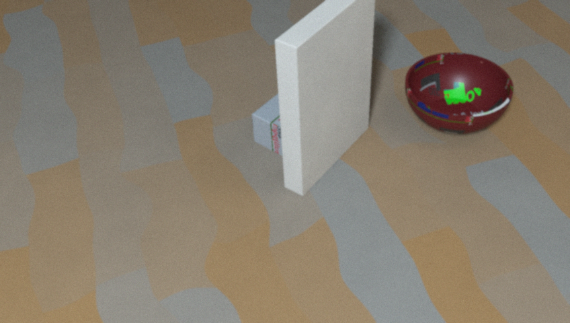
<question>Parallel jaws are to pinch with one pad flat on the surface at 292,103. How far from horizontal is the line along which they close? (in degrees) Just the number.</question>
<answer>0</answer>
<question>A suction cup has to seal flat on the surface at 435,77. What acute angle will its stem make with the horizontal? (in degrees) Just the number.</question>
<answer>30</answer>
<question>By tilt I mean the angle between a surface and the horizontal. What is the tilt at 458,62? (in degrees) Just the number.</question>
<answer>81</answer>
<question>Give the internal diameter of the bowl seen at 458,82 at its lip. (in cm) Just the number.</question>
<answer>9</answer>
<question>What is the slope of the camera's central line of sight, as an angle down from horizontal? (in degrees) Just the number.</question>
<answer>44</answer>
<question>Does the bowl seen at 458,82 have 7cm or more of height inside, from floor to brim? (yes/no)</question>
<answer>No.</answer>
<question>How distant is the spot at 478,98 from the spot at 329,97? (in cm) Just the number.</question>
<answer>18</answer>
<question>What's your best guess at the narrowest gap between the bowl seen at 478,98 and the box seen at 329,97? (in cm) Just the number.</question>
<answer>3</answer>
